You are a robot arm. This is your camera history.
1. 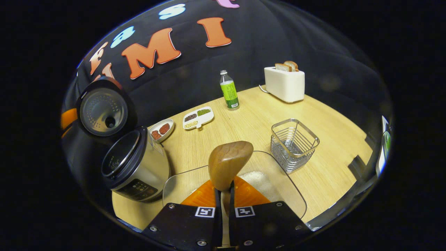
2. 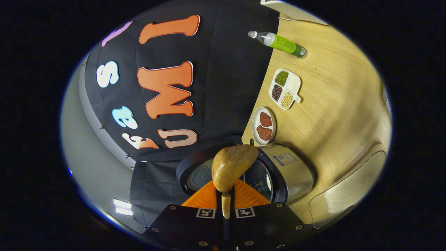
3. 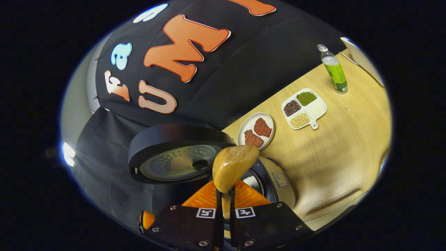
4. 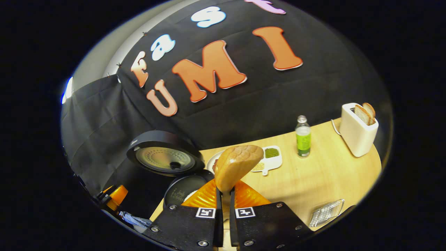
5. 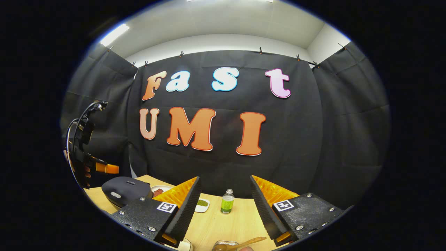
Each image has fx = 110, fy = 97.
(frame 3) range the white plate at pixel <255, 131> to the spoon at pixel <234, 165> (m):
0.433
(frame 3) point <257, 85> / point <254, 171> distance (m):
0.470
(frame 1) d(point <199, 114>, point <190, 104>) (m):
0.209
